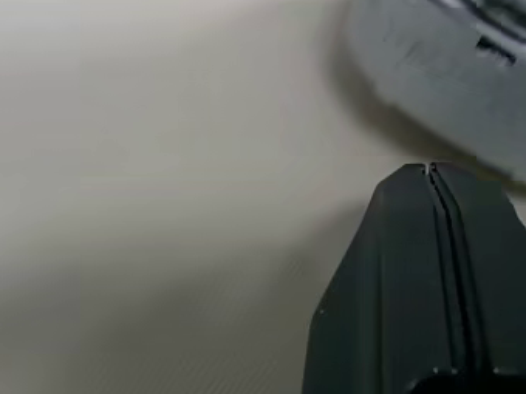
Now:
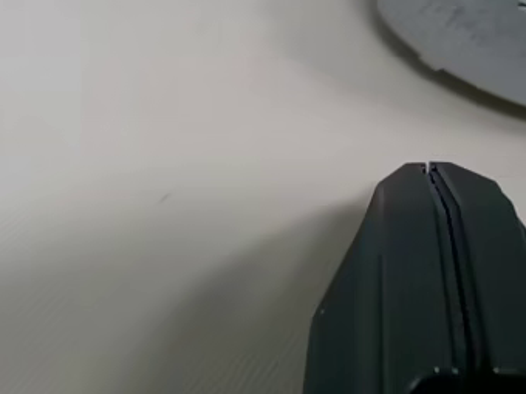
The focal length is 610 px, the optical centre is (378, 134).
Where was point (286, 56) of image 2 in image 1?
[261, 138]
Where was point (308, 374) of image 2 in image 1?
on the gripper
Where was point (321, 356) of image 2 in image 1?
on the gripper
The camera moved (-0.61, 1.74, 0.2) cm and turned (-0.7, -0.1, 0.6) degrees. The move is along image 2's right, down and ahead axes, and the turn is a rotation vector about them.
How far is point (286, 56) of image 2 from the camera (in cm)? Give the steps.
Same point in image 1: (261, 138)
Lens distortion: small
With the camera's turn undone = (261, 138) rotated by (0.7, 0.1, -0.6) degrees = (262, 132)
Shift in y = 132 − 56 = 76 px
Pixels from centre = 132 − 134 = -2 px
Depth = (focal length × move down − pixels from centre × move ahead) / shift = (610 × 1.74 − (-2) × 0.2) / 76 = (1061.4 − (-0.4)) / 76 = 1061.8 / 76 = 14.0 cm
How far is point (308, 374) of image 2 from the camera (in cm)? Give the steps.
Same point in image 1: it moves with the camera, so can't triangulate
Depth ≈ 6.3 cm
